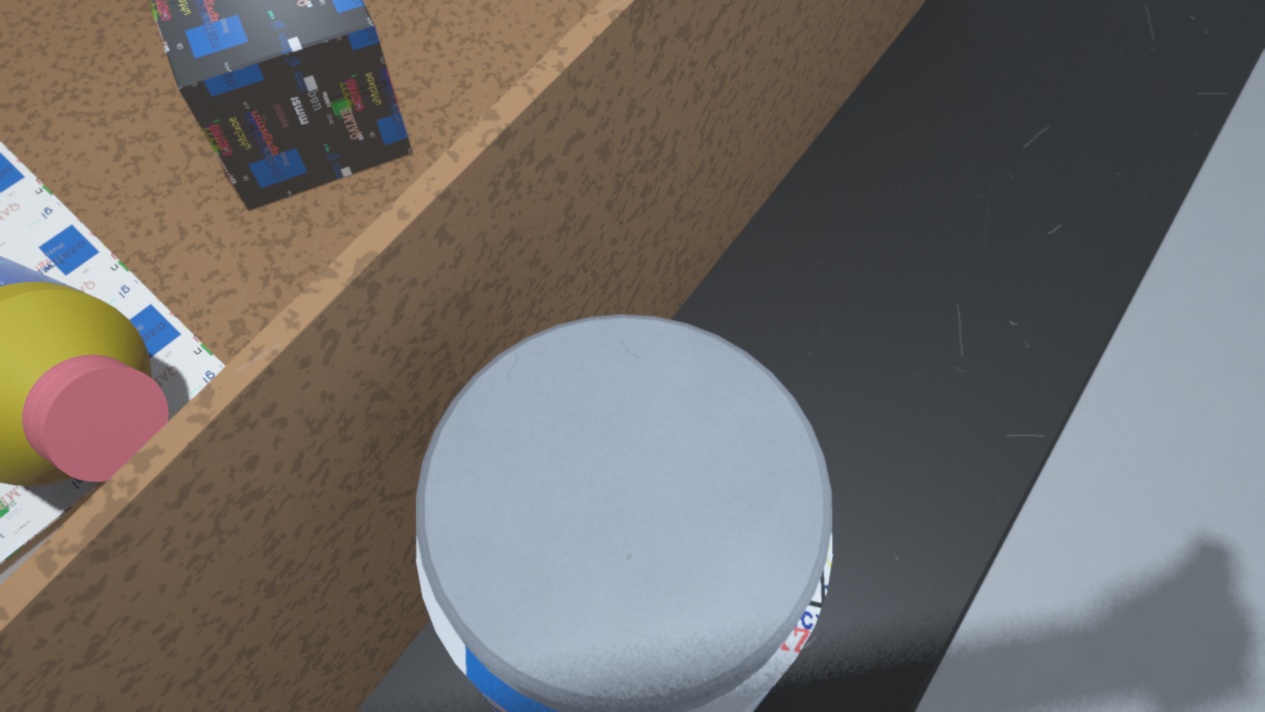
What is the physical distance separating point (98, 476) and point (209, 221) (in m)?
0.164

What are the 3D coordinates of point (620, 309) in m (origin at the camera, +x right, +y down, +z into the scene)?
(-0.004, -0.015, 0.305)

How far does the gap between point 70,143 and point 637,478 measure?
1.107 feet

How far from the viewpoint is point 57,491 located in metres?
0.310

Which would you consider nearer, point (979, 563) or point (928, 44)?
point (979, 563)

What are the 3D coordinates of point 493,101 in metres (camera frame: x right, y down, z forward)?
(-0.059, -0.109, 0.410)

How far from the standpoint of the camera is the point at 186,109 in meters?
0.407

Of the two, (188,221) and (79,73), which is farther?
(79,73)

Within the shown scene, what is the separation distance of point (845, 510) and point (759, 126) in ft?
0.441

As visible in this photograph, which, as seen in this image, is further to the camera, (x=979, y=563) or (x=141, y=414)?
(x=979, y=563)

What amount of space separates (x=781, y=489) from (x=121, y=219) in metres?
0.315

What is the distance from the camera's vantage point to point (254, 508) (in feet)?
0.600

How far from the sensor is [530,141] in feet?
0.648

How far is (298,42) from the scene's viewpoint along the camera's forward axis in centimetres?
33.1

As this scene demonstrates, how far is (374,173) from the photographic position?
39.1cm

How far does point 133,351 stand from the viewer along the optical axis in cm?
26.7

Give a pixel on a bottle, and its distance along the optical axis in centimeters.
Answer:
[69, 383], 23.2 centimeters

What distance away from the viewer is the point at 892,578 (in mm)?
317
